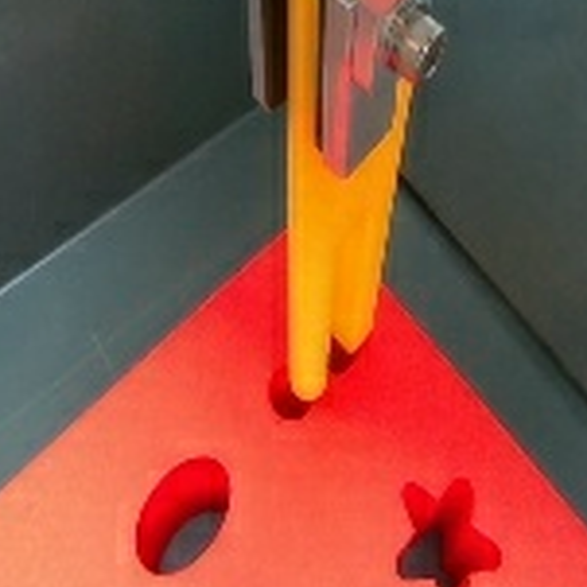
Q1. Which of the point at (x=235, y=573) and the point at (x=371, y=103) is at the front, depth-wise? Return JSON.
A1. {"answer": "point at (x=371, y=103)"}

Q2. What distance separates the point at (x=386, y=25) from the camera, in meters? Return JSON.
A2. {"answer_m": 0.114}

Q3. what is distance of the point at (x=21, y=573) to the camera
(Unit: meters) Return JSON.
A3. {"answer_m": 0.214}

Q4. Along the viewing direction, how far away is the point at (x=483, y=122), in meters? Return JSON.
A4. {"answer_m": 0.318}

